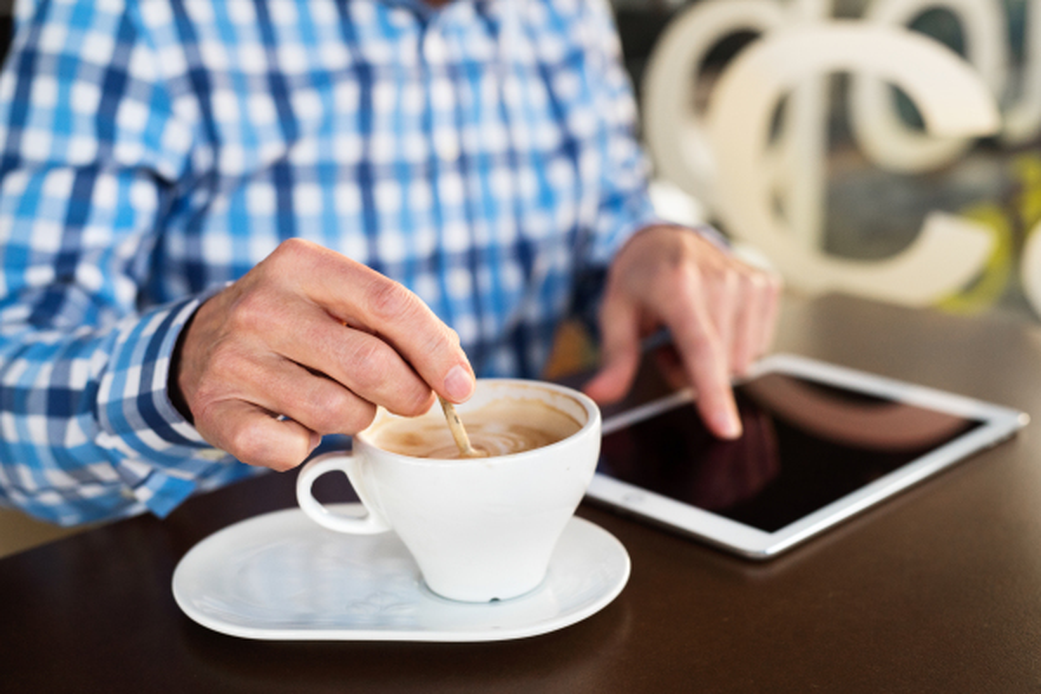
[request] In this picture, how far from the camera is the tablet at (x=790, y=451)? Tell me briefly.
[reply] Roughly 0.712 metres.
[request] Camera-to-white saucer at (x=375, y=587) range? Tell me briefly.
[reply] Roughly 0.582 metres.
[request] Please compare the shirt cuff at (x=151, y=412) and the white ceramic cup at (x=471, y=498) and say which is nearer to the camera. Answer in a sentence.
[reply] The white ceramic cup is nearer.
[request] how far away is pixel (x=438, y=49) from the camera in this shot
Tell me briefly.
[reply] Roughly 0.963 metres from the viewpoint.
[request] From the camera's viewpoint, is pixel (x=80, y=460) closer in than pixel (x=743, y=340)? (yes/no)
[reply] Yes
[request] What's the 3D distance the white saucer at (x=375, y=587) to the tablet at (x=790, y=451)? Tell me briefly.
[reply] Roughly 0.238 metres in a straight line.
